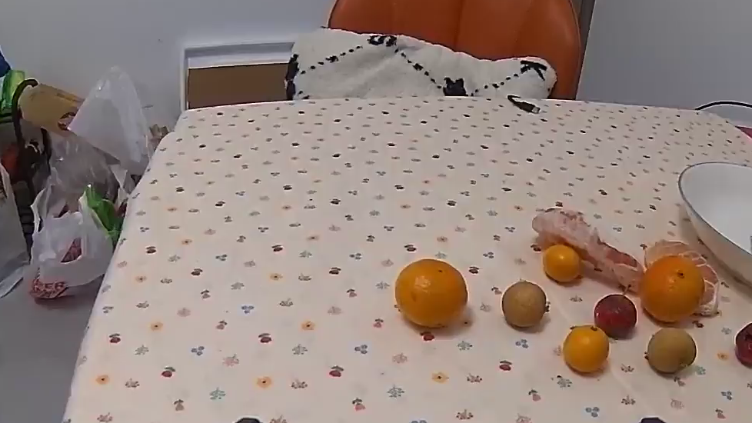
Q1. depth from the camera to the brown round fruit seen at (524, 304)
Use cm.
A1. 31.9 cm

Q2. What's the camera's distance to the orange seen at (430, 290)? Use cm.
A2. 30.3 cm

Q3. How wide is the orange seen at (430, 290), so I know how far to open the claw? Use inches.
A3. 1.5 in

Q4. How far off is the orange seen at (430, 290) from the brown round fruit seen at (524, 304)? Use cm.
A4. 5.5 cm

